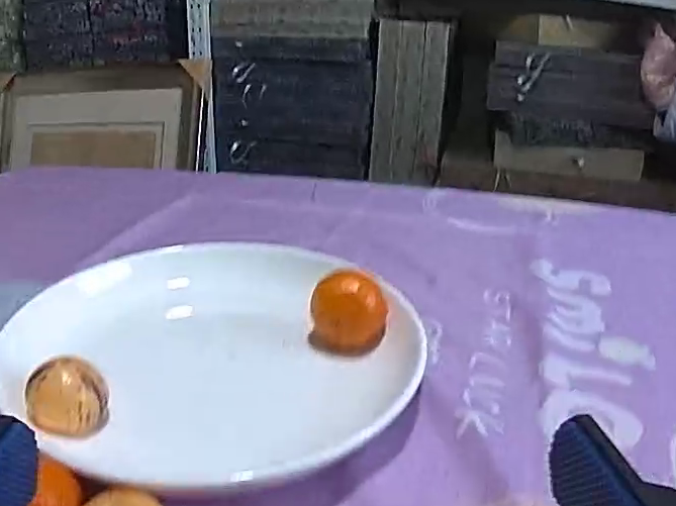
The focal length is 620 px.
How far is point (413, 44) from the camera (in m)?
1.328
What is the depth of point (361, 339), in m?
0.373
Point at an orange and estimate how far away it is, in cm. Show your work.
Pixel: (348, 310)
Edges: (349, 269), (349, 357)
Size in pixels = 357 − 269 = 88 px
Actual size ≈ 5.4 cm
Depth = focal length × actual size ÷ size in pixels = 620 × 5.4 ÷ 88 = 38.0 cm
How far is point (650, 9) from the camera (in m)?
1.179
